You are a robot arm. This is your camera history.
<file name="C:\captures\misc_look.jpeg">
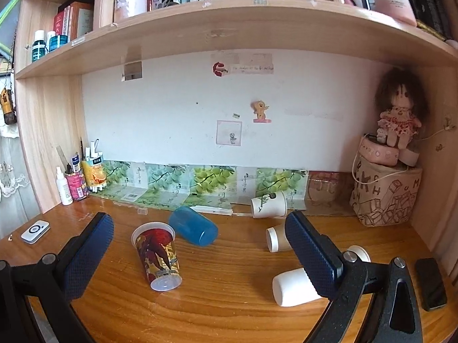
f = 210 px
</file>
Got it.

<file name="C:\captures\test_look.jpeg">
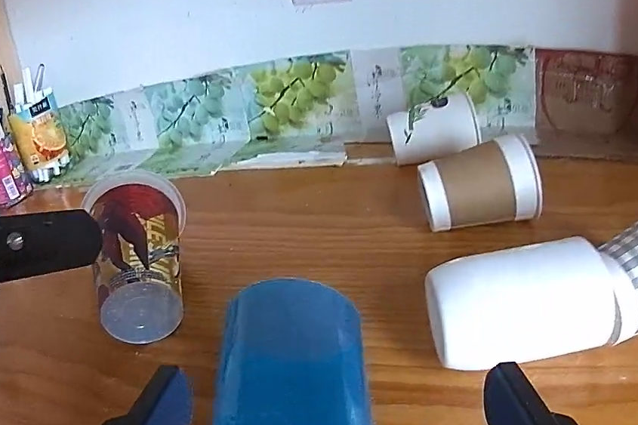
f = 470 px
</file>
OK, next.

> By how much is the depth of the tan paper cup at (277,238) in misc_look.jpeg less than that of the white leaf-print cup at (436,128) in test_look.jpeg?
6.8cm
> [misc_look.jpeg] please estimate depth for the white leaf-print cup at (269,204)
roughly 48.4cm
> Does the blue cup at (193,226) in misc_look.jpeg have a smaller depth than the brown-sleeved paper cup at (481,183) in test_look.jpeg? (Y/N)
N
